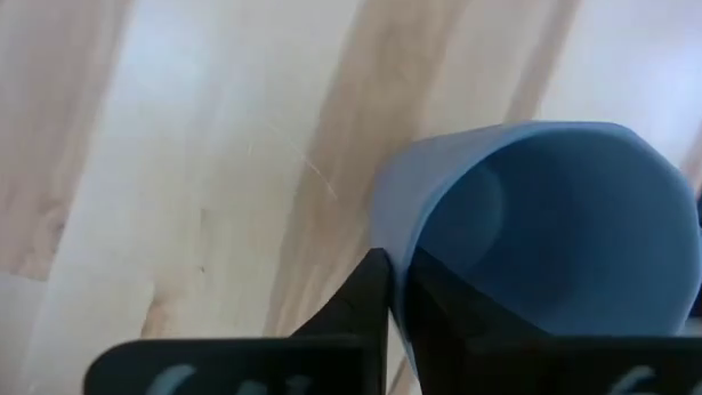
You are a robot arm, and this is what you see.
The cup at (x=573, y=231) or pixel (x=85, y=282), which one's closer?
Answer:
the cup at (x=573, y=231)
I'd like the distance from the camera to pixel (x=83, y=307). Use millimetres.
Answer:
approximately 166 millimeters
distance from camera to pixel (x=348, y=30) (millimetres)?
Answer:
approximately 166 millimeters
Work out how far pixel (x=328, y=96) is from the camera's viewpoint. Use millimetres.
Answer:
approximately 170 millimeters
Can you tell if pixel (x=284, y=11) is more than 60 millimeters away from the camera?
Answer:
yes
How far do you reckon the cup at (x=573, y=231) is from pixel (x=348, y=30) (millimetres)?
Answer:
approximately 127 millimeters
